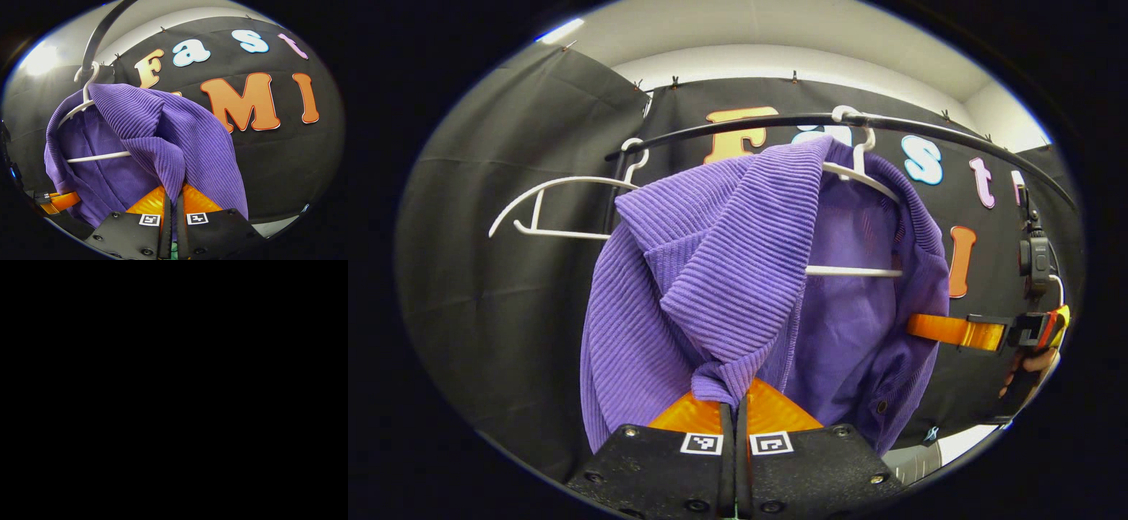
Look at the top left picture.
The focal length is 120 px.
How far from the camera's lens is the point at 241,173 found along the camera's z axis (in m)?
0.54

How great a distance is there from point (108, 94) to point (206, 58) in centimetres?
62.7

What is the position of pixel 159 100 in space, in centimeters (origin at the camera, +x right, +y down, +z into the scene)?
(-1.8, -4.0, 13.2)

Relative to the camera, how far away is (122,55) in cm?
77.2

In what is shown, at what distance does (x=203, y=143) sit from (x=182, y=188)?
69 millimetres

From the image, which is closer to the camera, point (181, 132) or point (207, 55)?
point (181, 132)

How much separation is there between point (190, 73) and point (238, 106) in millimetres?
327

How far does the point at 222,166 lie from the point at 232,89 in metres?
0.52

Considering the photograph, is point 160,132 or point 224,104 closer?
point 160,132

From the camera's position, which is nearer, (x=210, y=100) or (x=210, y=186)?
(x=210, y=186)

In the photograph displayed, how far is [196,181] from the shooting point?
0.13 m

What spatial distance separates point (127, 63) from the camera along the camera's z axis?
753mm

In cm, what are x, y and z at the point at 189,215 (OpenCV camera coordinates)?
(1.2, 6.9, 6.1)

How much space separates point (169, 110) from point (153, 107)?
0.078 feet

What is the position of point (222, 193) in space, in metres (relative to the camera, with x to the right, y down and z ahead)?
(0.059, 0.085, 0.110)

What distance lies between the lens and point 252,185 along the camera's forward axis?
50.7 cm

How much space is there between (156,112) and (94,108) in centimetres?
12.6

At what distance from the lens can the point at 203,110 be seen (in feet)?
0.49

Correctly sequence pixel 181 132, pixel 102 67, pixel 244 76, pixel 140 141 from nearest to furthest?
1. pixel 140 141
2. pixel 181 132
3. pixel 244 76
4. pixel 102 67

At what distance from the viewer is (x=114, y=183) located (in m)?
0.19

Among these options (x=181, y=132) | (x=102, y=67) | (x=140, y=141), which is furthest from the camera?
(x=102, y=67)

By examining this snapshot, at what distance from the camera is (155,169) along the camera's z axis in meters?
0.13

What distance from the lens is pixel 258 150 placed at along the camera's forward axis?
47.6cm
